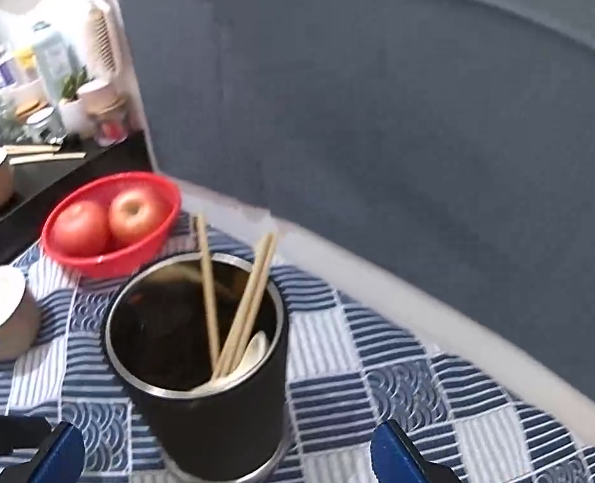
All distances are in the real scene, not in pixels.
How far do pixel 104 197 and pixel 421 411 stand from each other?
0.477 m

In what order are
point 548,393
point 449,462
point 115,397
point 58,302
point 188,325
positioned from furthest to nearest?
point 58,302 > point 548,393 > point 115,397 > point 449,462 > point 188,325

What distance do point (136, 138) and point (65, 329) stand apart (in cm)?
35.2

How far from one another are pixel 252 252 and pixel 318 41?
26.1 centimetres

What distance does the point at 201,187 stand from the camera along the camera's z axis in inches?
22.93

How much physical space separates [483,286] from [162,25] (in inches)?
18.88

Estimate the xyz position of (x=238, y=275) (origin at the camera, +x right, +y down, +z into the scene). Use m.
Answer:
(-0.036, 0.021, 0.238)

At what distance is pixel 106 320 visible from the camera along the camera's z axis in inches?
7.94

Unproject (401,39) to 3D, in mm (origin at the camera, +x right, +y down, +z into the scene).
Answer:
(92, -170, 290)

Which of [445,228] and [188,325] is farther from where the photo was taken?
[445,228]

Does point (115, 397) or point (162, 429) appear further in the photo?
point (115, 397)

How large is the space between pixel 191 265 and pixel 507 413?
330mm

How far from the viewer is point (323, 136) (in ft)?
1.321

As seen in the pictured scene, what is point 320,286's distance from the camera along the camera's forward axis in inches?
17.32

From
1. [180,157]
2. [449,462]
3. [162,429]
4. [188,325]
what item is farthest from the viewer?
[180,157]

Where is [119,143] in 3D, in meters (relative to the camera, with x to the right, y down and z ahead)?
(-0.272, -0.166, 0.569)

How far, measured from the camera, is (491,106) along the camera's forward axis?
0.276 meters

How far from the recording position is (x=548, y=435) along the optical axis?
0.310 meters

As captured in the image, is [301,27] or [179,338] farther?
[301,27]

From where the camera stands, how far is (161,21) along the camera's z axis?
16.81 inches

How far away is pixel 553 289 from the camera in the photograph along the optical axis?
0.319 meters

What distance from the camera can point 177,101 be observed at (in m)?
0.505

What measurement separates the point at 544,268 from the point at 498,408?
14.3 cm
